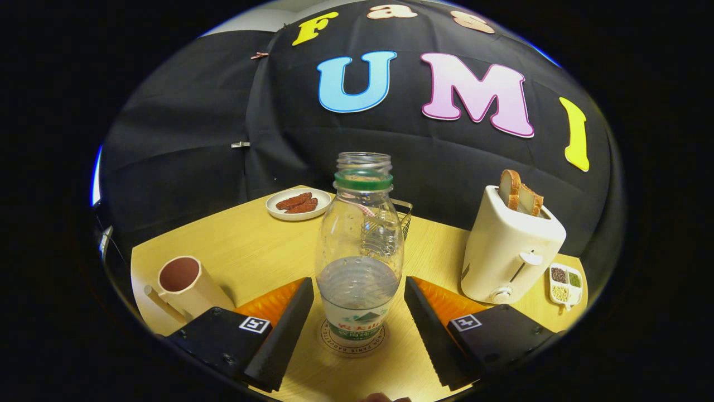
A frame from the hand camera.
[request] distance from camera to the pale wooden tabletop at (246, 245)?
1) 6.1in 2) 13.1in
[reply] 2) 13.1in
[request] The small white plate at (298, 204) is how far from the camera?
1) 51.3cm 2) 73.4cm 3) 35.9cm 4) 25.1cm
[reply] 1) 51.3cm
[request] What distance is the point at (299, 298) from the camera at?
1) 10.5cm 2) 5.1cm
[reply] 1) 10.5cm
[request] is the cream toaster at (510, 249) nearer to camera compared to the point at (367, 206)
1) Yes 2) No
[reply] 2) No
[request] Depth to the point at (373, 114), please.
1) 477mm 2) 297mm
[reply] 1) 477mm
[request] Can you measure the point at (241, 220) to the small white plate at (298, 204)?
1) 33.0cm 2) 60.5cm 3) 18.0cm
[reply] 3) 18.0cm
